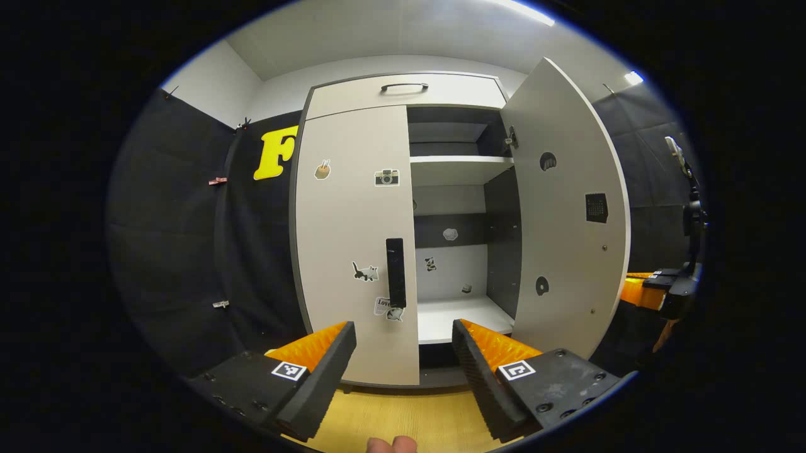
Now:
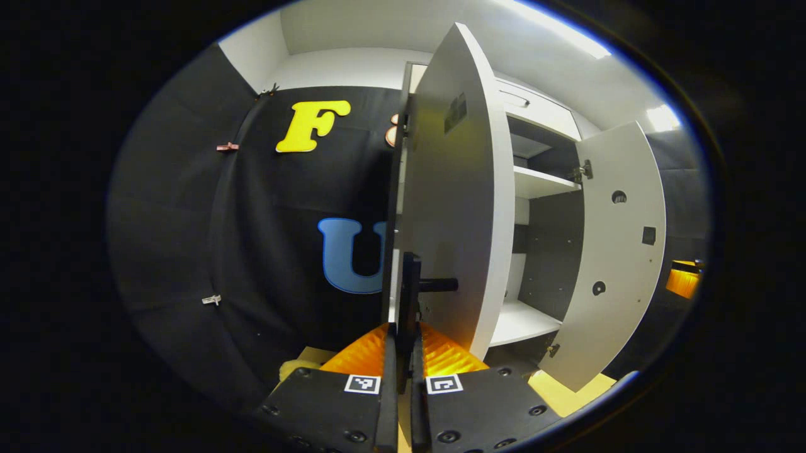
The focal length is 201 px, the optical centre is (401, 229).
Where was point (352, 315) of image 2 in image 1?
hidden
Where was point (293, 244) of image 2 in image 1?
[275, 253]
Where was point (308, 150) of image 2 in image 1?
[277, 174]
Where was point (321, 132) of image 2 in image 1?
[285, 157]
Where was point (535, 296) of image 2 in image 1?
[496, 291]
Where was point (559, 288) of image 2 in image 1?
[512, 283]
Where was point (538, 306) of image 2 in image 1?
[499, 303]
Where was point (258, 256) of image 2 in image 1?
[252, 266]
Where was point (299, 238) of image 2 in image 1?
[279, 248]
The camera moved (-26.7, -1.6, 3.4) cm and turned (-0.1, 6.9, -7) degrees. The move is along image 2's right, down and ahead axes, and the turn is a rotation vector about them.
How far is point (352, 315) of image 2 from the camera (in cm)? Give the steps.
In image 1: hidden, so can't triangulate
Estimated depth ≈ 71.5 cm
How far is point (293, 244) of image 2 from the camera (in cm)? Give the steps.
In image 1: (275, 253)
Lens distortion: too large to triangulate
Estimated depth ≈ 67.5 cm
